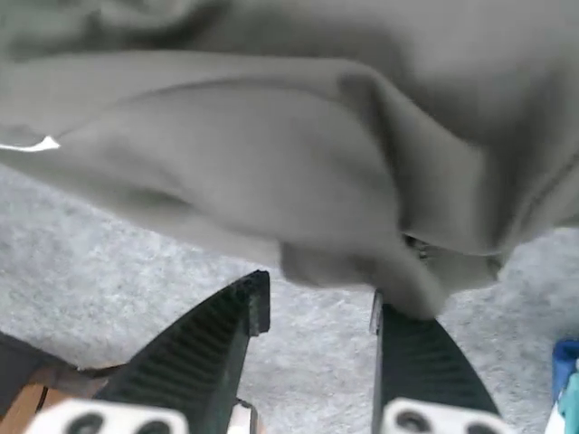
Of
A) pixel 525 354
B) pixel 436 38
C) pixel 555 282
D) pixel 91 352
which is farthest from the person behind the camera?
pixel 91 352

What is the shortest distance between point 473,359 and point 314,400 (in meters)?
0.101

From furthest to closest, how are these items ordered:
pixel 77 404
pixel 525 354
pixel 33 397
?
1. pixel 33 397
2. pixel 525 354
3. pixel 77 404

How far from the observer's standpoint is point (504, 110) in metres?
0.120

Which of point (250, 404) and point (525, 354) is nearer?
point (525, 354)

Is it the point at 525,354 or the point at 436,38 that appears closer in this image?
the point at 436,38

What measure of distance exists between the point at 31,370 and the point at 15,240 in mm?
108

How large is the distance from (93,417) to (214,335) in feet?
0.115

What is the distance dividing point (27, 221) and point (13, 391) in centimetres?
12.4

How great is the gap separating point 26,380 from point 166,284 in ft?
0.426

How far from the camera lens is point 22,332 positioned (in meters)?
0.248

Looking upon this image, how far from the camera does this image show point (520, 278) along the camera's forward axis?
0.578 feet

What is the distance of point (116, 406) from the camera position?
7.4 centimetres

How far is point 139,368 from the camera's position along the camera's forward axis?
8.7cm

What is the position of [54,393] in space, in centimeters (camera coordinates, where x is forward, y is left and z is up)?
(29.3, 17.5, -12.7)

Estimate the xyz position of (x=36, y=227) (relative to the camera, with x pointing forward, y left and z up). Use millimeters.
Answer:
(190, 122, -4)

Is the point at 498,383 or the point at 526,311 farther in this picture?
the point at 498,383

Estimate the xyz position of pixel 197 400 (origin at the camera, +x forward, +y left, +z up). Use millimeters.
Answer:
(82, 20, -36)

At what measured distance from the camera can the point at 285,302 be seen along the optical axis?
20.3 centimetres

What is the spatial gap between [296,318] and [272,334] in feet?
0.065

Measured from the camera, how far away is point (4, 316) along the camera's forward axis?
239mm

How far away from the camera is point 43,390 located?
297mm

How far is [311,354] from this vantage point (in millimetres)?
228
